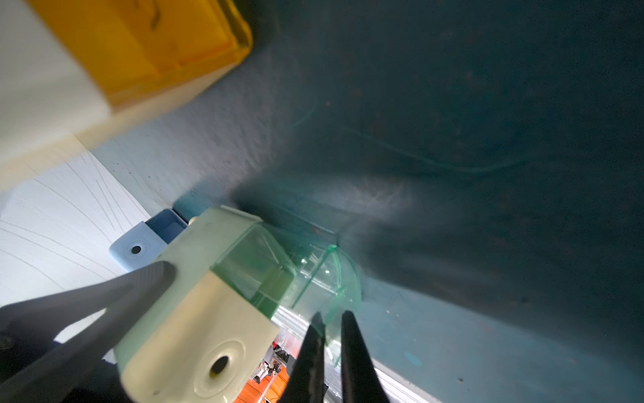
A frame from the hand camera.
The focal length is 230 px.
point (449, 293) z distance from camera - 76 millimeters.
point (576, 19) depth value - 29 millimeters.
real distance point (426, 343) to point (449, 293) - 48 millimeters.
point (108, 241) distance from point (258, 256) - 705 millimeters.
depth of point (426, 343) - 108 millimeters.
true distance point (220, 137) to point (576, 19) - 110 millimeters.
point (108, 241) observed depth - 581 millimeters.
